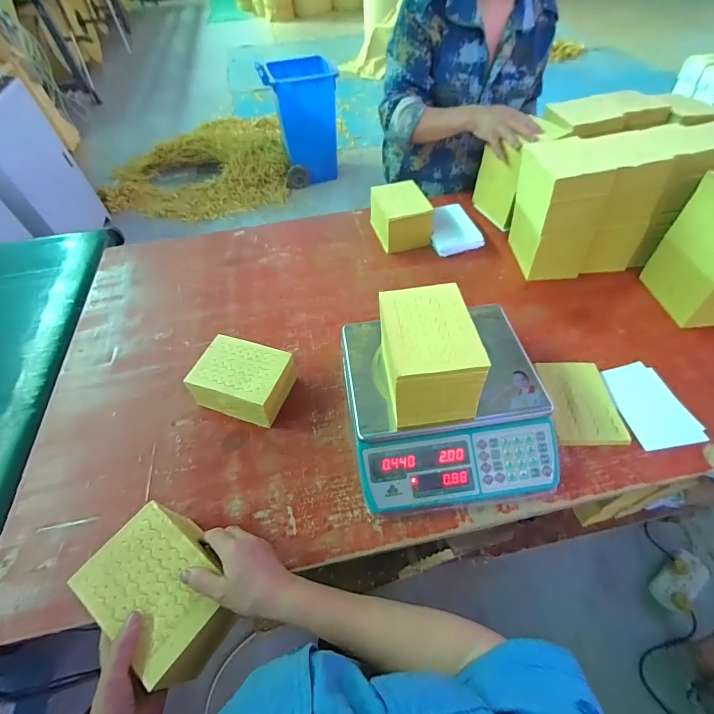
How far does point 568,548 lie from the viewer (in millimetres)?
1195

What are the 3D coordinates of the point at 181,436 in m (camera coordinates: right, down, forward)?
(-0.319, 0.145, 0.643)

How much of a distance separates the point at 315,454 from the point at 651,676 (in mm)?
1307

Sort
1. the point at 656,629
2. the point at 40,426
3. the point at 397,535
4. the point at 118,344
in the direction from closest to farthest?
the point at 397,535
the point at 40,426
the point at 118,344
the point at 656,629

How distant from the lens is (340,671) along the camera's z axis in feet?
0.99

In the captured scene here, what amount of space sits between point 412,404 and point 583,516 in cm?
80.9

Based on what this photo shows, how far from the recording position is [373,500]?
20.45 inches

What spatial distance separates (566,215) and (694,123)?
0.39m

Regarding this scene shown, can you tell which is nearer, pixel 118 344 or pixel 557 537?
pixel 118 344

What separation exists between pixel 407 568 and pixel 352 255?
842mm

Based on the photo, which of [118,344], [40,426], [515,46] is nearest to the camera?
[40,426]

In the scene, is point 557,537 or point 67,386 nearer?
point 67,386

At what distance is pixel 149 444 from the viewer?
634 millimetres

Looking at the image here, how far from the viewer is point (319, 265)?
904 millimetres

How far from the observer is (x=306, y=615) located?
395 mm

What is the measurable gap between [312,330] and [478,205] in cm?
62.8

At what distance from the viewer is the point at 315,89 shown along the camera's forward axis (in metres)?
2.38

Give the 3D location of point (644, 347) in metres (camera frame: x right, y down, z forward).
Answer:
(0.572, -0.018, 0.706)

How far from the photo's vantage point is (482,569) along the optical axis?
1.21m

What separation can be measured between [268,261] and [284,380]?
419mm

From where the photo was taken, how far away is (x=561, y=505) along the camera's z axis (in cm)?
54.3

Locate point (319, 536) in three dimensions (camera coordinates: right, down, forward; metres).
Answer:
(-0.056, 0.270, 0.532)
